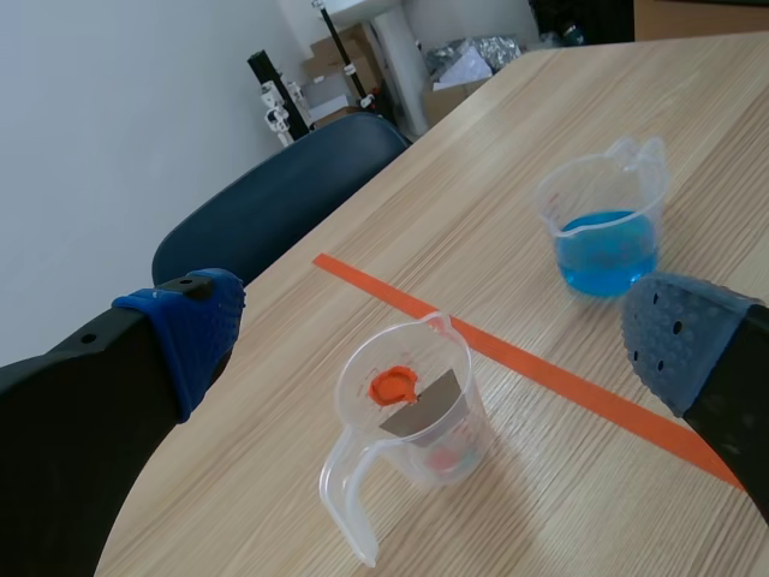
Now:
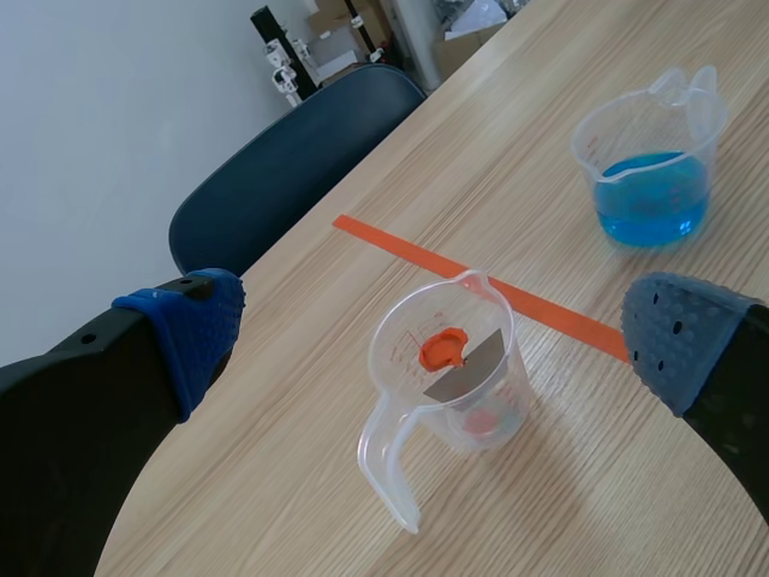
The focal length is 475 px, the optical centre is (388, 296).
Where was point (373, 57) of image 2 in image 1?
[363, 102]
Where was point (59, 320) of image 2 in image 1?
[33, 344]
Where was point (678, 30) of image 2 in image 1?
[637, 100]
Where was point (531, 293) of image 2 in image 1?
[495, 336]
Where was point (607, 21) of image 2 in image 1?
[576, 86]
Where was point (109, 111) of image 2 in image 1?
[103, 141]
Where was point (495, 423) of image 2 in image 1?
[453, 459]
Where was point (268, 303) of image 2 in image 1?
[245, 336]
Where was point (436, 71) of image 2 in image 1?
[424, 118]
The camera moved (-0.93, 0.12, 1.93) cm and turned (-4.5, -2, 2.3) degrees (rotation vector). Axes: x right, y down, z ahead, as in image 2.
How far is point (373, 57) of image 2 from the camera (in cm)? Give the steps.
In image 1: (363, 102)
Lens distortion: small
Without the rotation = (363, 102) rotated by (4.5, 2, -2.3) degrees = (370, 58)
Parallax in x = 370 − 373 = -3 px, too small to triangulate
Depth by eye ≈ 189.4 cm
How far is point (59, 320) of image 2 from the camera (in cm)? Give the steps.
In image 1: (33, 344)
Lens distortion: small
Without the rotation = (33, 344) rotated by (4.5, 2, -2.3) degrees = (62, 319)
Parallax in x = 62 − 59 = 3 px, too small to triangulate
Depth by eye ≈ 96.5 cm
